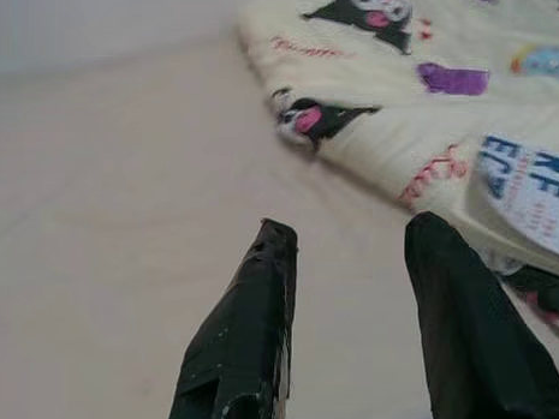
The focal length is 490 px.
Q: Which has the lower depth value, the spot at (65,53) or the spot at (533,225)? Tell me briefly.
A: The spot at (533,225), by the look of it.
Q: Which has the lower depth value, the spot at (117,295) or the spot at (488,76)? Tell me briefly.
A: The spot at (117,295), by the look of it.
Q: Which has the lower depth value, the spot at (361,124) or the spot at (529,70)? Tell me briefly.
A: The spot at (361,124), by the look of it.
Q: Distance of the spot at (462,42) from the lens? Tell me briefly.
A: Approximately 88 centimetres.
